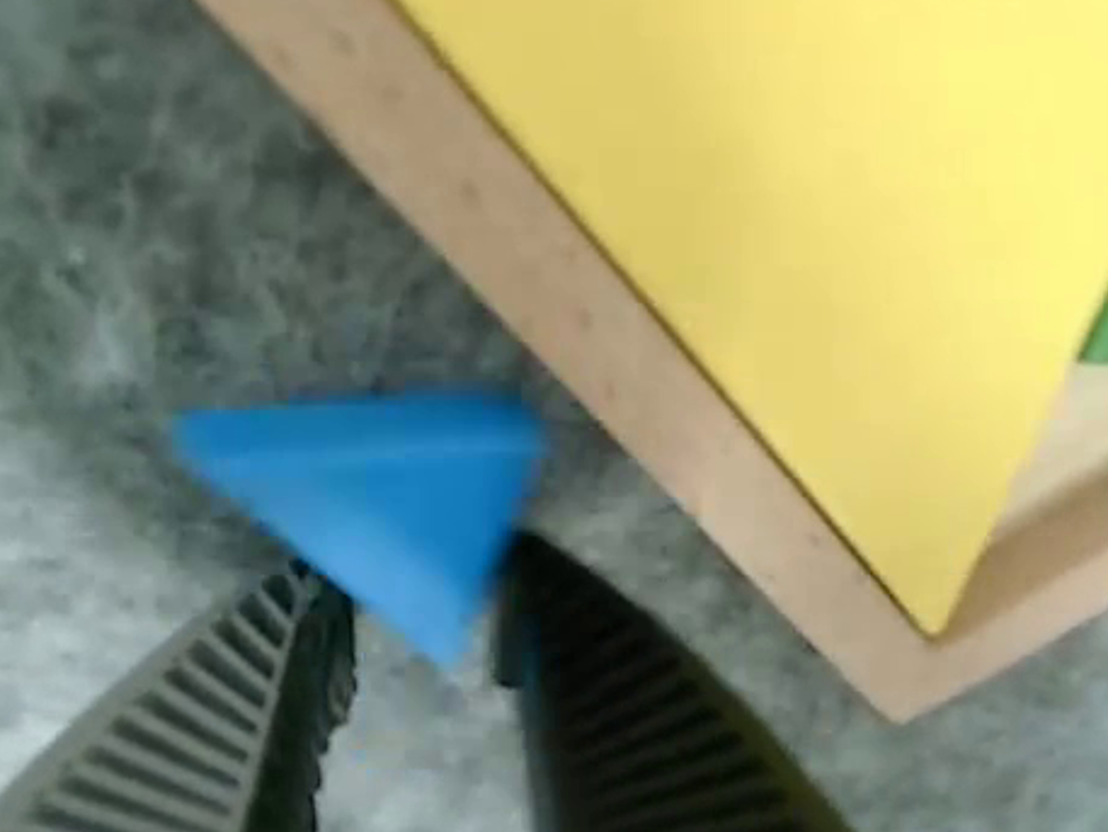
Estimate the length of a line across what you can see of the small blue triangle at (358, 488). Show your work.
Physical span: about 2.4 cm
Edges: (303, 559), (437, 390)
Apparent span = sqrt((437 - 303)^2 + (559 - 390)^2) = 216 px
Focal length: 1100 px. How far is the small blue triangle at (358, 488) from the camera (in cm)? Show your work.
Depth = focal length * physical span / apparent span = 1100 * 2.4 / 216 = 12.2 cm
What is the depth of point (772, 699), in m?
0.165
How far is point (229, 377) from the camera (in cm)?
12.2
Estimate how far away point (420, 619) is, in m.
0.123
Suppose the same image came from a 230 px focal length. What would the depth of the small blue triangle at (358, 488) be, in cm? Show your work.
Depth = focal length * physical span / apparent span = 230 * 2.4 / 216 = 2.6 cm
